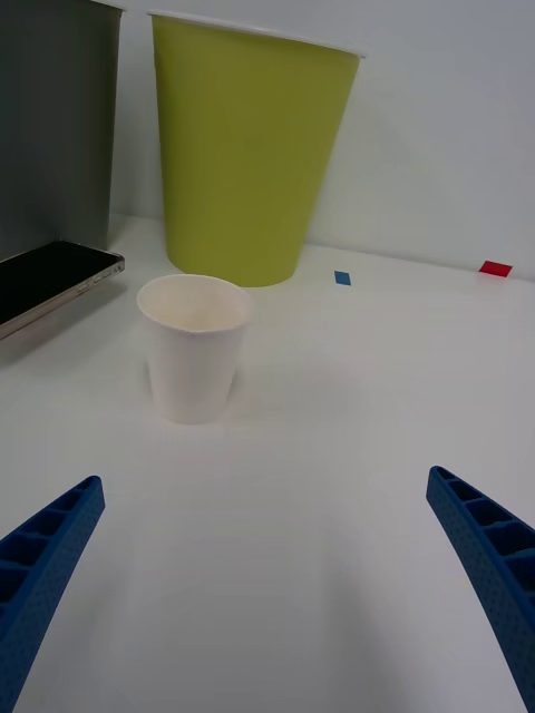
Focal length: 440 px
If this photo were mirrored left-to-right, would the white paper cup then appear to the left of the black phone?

yes

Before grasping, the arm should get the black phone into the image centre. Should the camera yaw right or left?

left

